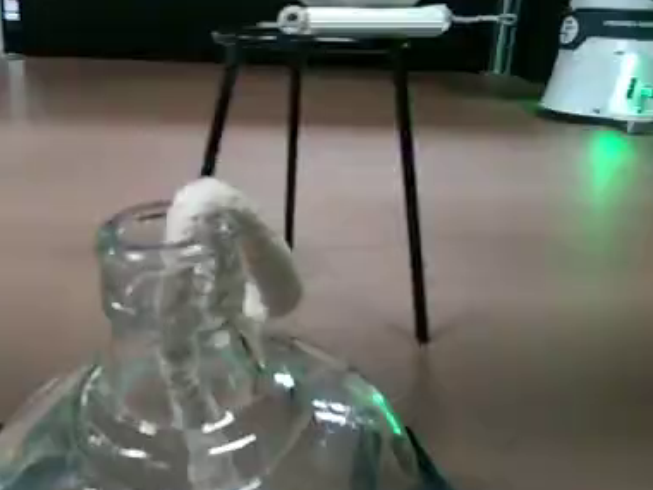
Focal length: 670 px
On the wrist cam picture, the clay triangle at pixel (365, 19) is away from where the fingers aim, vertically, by 11.4 cm up.
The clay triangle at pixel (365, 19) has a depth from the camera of 25.1 cm.
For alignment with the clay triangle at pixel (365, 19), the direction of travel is right.
